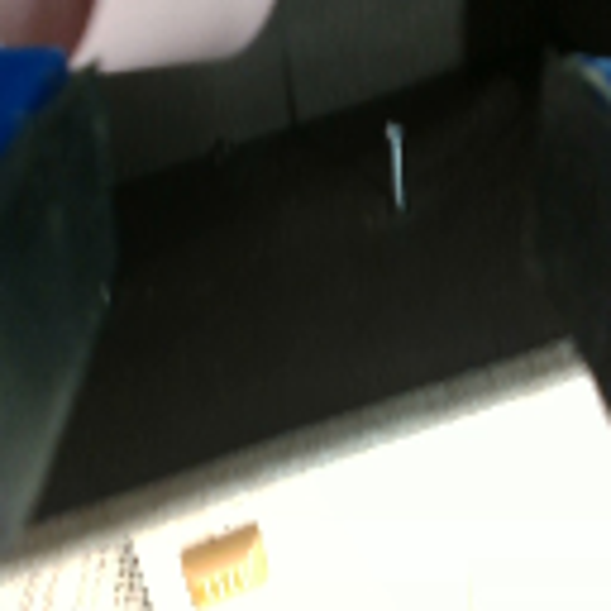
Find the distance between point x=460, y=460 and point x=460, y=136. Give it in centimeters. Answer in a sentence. distance from point x=460, y=460 to point x=460, y=136 is roughly 29.9cm
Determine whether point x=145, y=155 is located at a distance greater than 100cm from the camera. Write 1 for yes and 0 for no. 0
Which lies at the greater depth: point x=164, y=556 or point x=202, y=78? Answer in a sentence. Of point x=164, y=556 and point x=202, y=78, the more distant from the viewpoint is point x=164, y=556.
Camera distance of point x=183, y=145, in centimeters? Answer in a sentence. Relative to the camera, point x=183, y=145 sits at a depth of 55.8cm.
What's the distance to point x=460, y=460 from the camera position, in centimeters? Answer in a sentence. The scene depth at point x=460, y=460 is 71.3cm.
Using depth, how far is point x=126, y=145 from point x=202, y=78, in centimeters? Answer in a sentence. The segment joining point x=126, y=145 and point x=202, y=78 has a length of 8.6cm.
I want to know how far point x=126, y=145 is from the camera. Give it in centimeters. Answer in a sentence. The estimated depth of point x=126, y=145 from the camera is 55.3cm.
